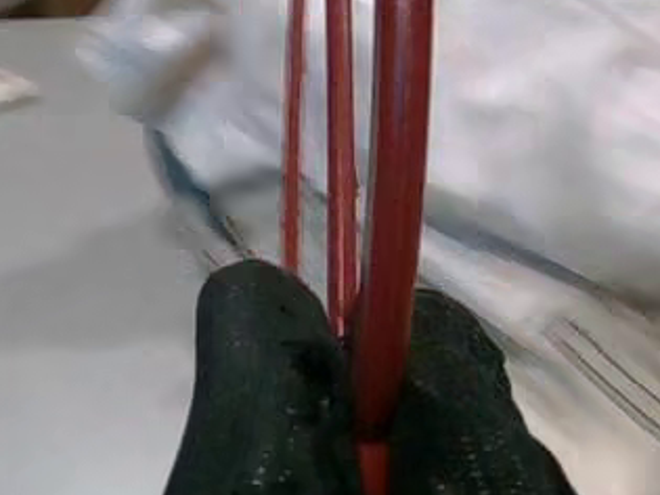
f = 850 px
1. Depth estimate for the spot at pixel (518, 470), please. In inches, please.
2.6
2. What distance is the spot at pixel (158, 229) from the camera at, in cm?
41.6
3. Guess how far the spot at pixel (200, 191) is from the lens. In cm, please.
33.7
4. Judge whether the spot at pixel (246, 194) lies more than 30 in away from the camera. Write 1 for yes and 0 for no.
0
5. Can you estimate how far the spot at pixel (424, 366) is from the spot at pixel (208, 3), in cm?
25.6
